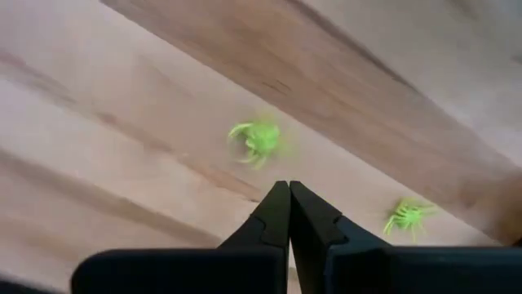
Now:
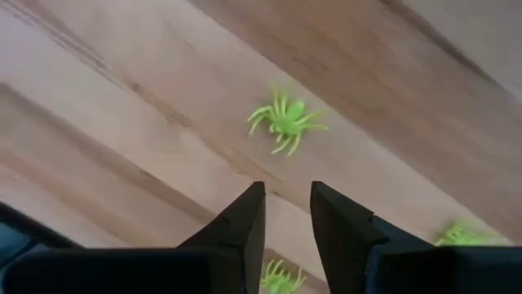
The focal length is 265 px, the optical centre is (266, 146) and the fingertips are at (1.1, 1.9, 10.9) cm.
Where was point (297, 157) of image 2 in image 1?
[272, 165]
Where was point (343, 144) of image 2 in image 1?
[309, 150]
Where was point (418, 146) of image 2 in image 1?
[367, 143]
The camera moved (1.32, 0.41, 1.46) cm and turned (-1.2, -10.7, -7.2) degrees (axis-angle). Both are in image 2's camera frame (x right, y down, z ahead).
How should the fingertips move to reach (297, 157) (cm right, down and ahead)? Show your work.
In image 1: (272, 165)
Lens distortion: small
Corrected for the turn = (272, 165) rotated by (1.2, 10.7, 7.2) degrees = (320, 164)
Shift in x = 320 − 297 = 23 px
Pixels from centre = 320 − 266 = 54 px
Depth = (focal length × move right − pixels from centre × move ahead) ÷ shift = (265 × 1.32 − 54 × 1.46) ÷ 23 = (349.8 − 78.84) ÷ 23 = 270.96 ÷ 23 = 11.8 cm
Right of the camera = (x − centre x) × depth ÷ focal length = (297 − 266) × 11.8 ÷ 265 = 1.4 cm
Down from the camera = (y − centre y) × depth ÷ focal length = (157 − 146) × 11.8 ÷ 265 = 0.5 cm
From the fingertips = (right, down, depth) − fingertips = (1.4, 0.5, 11.8) − (1.1, 1.9, 10.9) = (0.3, -1.4, 0.9) cm
Between the fingers? maybe
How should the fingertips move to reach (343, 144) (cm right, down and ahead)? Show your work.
In image 1: (309, 150)
Lens distortion: small
Corrected for the turn = (309, 150) rotated by (1.2, 10.7, 7.2) degrees = (361, 153)
Shift in x = 361 − 343 = 18 px
Pixels from centre = 361 − 266 = 95 px
Depth = (focal length × move right − pixels from centre × move ahead) ÷ shift = (265 × 1.32 − 95 × 1.46) ÷ 18 = (349.8 − 138.7) ÷ 18 = 211.1 ÷ 18 = 11.7 cm
Right of the camera = (x − centre x) × depth ÷ focal length = (343 − 266) × 11.7 ÷ 265 = 3.4 cm
Down from the camera = (y − centre y) × depth ÷ focal length = (144 − 146) × 11.7 ÷ 265 = -0.1 cm
From the fingertips = (right, down, depth) − fingertips = (3.4, -0.1, 11.7) − (1.1, 1.9, 10.9) = (2.3, -2.0, 0.8) cm
Between the fingers? maybe
